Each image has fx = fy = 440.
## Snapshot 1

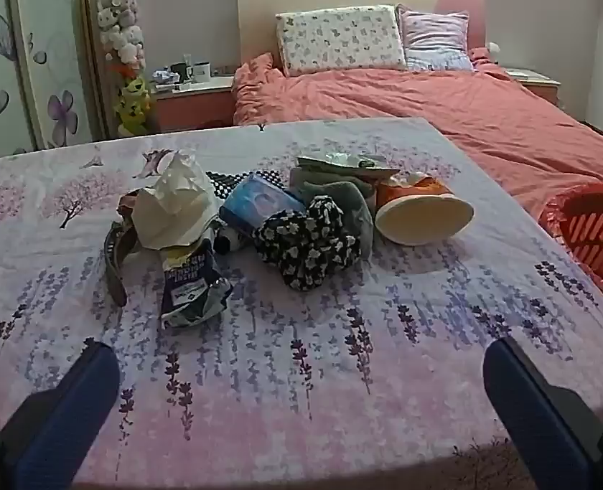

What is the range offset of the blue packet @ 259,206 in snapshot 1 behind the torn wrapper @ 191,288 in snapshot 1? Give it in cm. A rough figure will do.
7 cm.
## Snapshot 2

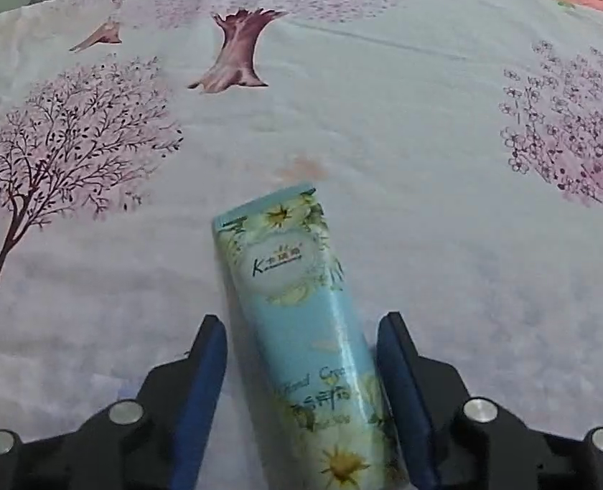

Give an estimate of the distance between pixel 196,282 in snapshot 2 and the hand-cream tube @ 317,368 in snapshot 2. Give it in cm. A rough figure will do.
5 cm
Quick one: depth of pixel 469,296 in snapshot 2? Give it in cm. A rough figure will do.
The camera is 13 cm from pixel 469,296 in snapshot 2.
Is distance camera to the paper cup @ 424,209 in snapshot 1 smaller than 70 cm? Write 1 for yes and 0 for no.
1
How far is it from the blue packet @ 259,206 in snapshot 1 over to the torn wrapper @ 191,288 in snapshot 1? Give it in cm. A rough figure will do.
roughly 10 cm
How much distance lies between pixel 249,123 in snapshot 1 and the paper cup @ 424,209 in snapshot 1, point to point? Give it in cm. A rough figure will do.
It comes to 127 cm.
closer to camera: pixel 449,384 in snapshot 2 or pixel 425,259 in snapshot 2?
Pixel 449,384 in snapshot 2 is closer to the camera.
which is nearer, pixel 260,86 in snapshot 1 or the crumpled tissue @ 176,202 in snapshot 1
Going with the crumpled tissue @ 176,202 in snapshot 1.
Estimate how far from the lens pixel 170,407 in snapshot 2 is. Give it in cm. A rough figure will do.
8 cm or so.
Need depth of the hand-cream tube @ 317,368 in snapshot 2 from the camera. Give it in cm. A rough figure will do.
The camera is 10 cm from the hand-cream tube @ 317,368 in snapshot 2.
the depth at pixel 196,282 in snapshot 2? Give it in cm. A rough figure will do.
It's roughly 14 cm from the lens.
